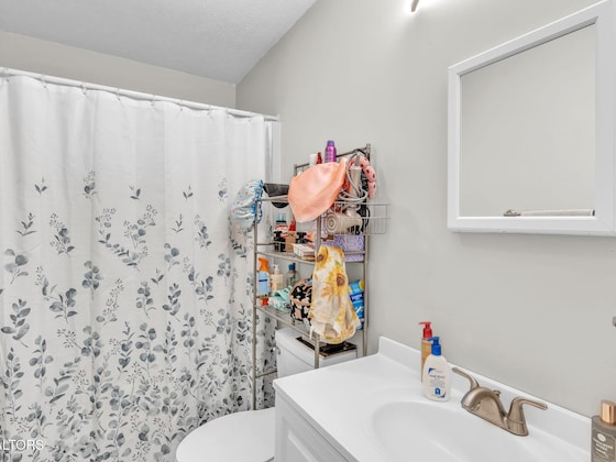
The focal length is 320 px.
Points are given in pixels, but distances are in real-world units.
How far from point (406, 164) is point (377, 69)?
0.41 m

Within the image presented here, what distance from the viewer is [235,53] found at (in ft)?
6.69

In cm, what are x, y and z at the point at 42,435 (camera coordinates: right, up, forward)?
(-115, -88, 134)

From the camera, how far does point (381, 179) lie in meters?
1.24

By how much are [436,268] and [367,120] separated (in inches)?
25.1

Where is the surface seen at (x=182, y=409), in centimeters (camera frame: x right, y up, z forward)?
(-66, -93, 164)

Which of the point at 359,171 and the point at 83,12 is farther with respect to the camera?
the point at 83,12

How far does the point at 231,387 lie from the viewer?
1803mm

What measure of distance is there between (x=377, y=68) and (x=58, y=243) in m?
1.54

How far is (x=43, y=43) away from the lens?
1.89 meters

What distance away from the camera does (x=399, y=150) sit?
1.16 m

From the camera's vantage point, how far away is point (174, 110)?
1.61 m

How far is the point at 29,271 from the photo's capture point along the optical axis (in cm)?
131

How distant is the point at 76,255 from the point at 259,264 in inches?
34.5

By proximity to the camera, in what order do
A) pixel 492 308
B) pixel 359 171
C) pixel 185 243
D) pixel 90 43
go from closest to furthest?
pixel 492 308, pixel 359 171, pixel 185 243, pixel 90 43

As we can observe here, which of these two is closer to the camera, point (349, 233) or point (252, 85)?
point (349, 233)

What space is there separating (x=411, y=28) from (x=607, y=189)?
80 centimetres

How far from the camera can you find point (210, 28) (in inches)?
69.7

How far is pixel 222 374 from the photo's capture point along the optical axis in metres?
1.75

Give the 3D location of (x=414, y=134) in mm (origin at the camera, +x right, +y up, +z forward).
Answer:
(361, 330, 1111)

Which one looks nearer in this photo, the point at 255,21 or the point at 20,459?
the point at 20,459

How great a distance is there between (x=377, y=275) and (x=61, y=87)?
1.60 meters

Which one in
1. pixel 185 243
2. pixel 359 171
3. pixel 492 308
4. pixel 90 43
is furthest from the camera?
pixel 90 43
